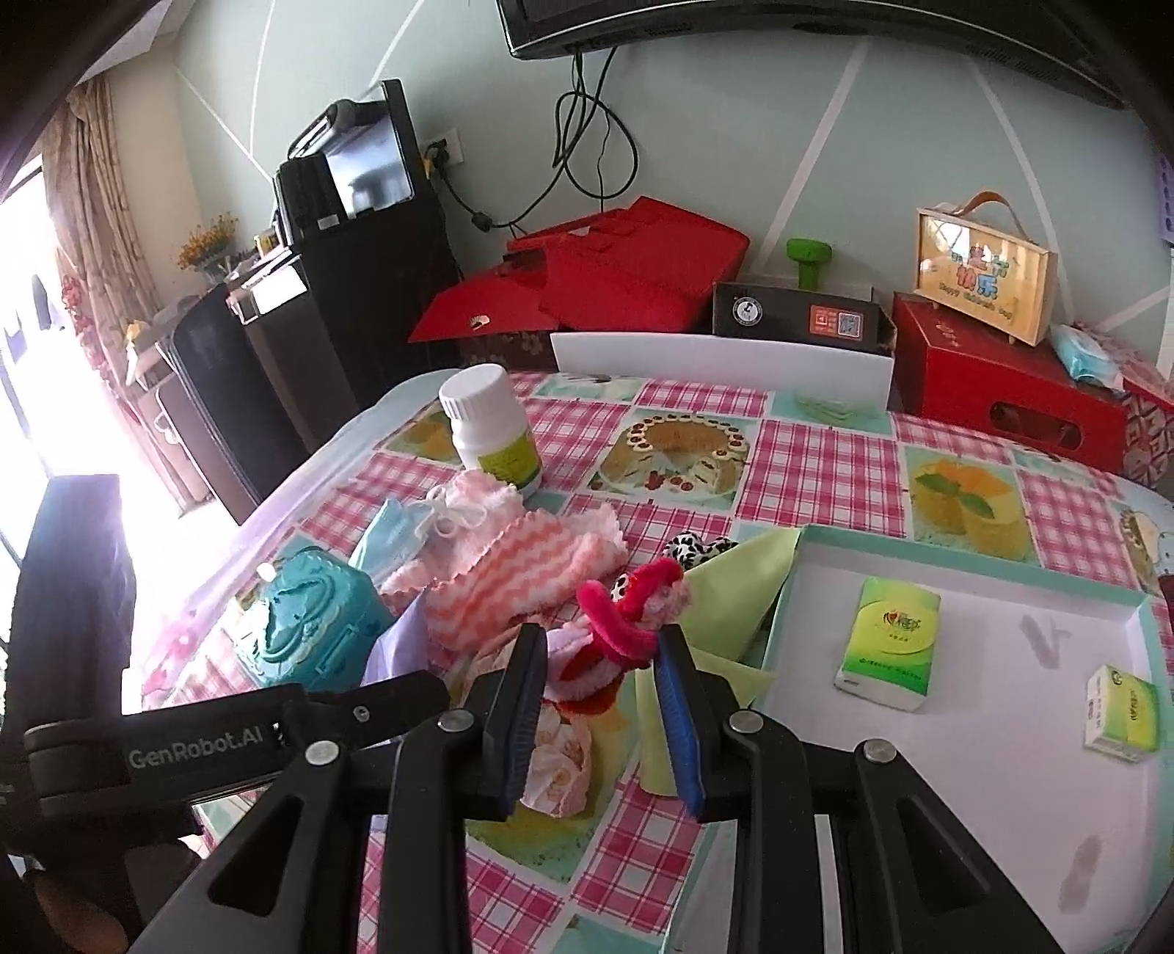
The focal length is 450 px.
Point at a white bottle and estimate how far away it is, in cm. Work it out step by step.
Position in the image: (491, 428)
Edge pixels: (454, 446), (528, 422)
Apparent size = sqrt((528 - 454)**2 + (446 - 422)**2) = 78 px
Actual size ~ 5.7 cm
Distance = focal length * actual size / apparent size = 450 * 5.7 / 78 = 32.9 cm
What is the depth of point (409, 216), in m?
0.640
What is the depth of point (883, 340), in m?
0.375
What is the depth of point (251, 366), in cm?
56.9
